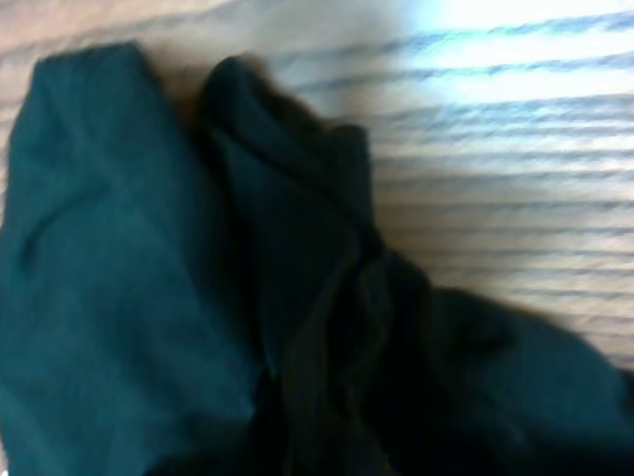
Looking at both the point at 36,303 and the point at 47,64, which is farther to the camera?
the point at 36,303

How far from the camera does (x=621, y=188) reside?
131mm

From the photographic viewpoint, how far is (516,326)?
5.66 inches

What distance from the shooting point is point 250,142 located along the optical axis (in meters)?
0.133

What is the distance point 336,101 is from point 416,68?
25mm

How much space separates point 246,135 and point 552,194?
0.094 meters

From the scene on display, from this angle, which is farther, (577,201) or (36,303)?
(36,303)

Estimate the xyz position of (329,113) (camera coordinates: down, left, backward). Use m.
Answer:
(-0.038, -0.004, -0.135)

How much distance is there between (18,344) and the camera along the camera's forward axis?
168mm

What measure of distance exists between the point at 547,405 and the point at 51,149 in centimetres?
18.2

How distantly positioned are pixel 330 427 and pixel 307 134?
89 mm

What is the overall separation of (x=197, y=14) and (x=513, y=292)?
132mm

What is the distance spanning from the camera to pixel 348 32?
12.7 cm

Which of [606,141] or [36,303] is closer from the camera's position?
[606,141]

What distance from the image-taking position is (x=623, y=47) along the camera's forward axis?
0.120 m

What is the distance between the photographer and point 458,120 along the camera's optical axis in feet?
0.429

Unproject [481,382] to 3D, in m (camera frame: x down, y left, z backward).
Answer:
(0.047, -0.054, -0.144)

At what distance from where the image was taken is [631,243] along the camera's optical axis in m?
0.136

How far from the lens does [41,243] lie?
0.155 meters

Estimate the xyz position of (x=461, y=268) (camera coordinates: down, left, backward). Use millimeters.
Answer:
(10, -47, -145)

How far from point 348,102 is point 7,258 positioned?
0.439 ft
